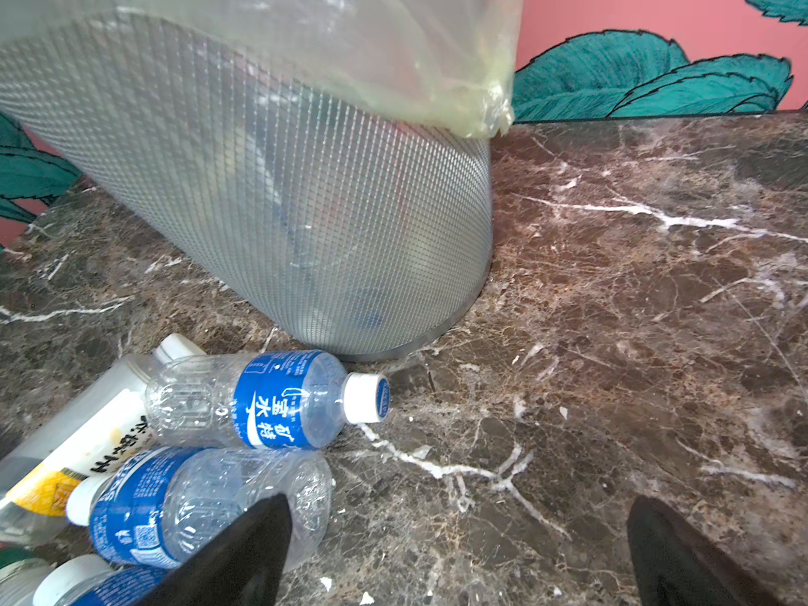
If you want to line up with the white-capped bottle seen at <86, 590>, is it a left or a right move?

left

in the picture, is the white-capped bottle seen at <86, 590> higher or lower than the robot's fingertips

lower

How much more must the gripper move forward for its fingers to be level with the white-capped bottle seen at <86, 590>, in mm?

51 mm

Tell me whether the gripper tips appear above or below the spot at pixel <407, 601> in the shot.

above

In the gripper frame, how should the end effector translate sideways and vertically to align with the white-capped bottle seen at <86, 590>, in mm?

208 mm left and 129 mm down

